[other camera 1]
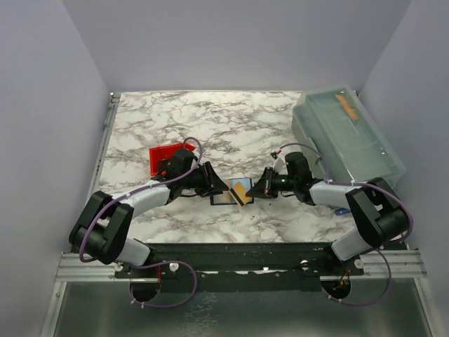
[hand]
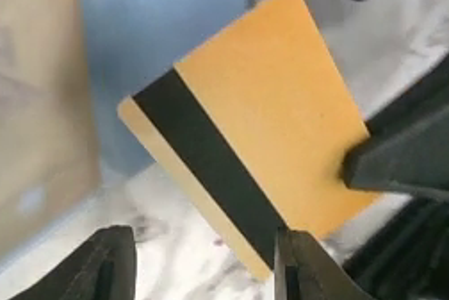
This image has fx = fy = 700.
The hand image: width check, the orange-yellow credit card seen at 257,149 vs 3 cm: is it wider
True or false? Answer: true
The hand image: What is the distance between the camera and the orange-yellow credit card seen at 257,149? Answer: 19.0 cm
